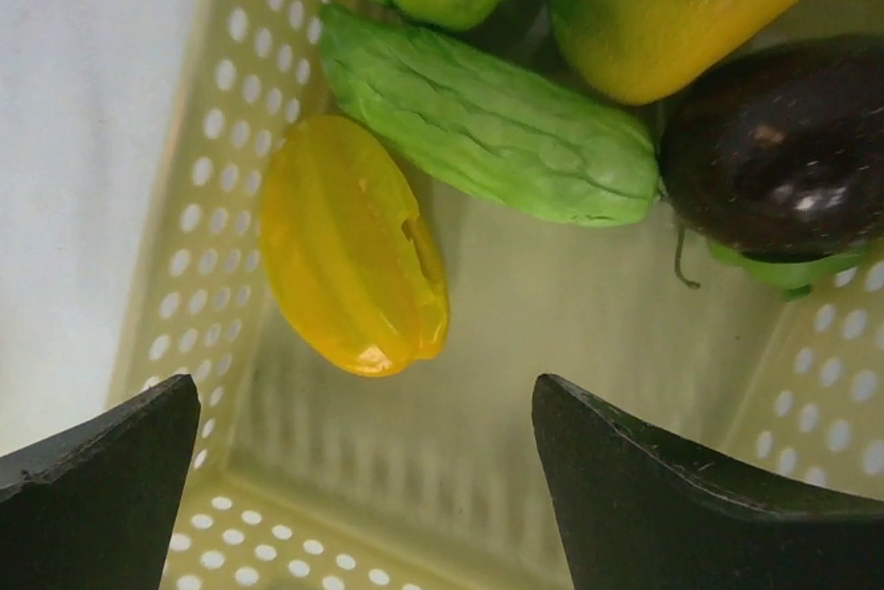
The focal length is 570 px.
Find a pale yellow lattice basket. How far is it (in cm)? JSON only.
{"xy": [368, 502], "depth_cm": 25.1}
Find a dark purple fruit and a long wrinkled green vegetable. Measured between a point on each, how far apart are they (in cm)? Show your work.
Dark purple fruit: at (795, 133), depth ≈ 14.8 cm
Long wrinkled green vegetable: at (509, 136), depth ≈ 17.5 cm
Offset across the image ≈ 6.9 cm
Depth offset = 17.5 − 14.8 = 2.7 cm
Distance = √(offset across the image² + depth offset²) = √(6.9² + 2.7²) = 7.4 cm
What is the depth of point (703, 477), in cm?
8.2
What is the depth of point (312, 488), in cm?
25.7
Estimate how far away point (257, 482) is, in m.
0.260
